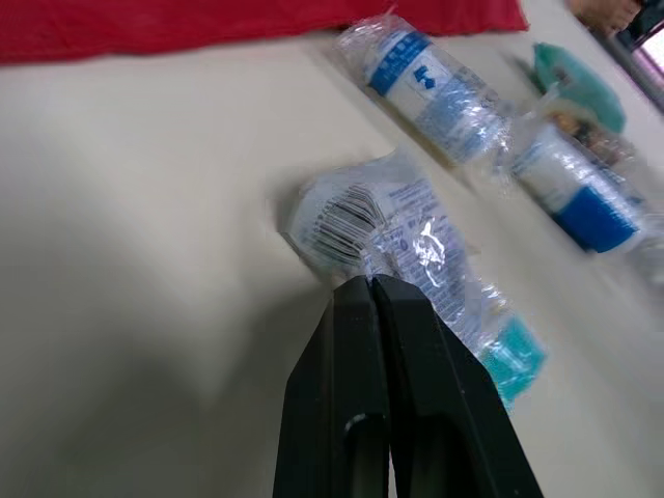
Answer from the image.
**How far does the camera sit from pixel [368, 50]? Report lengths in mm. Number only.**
176

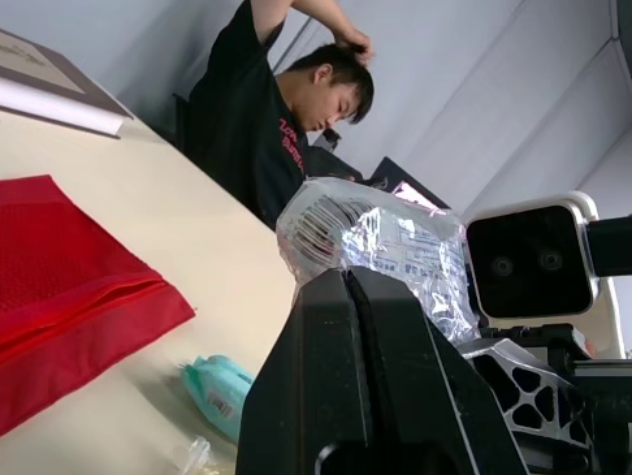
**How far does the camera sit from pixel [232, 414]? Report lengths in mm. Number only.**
304

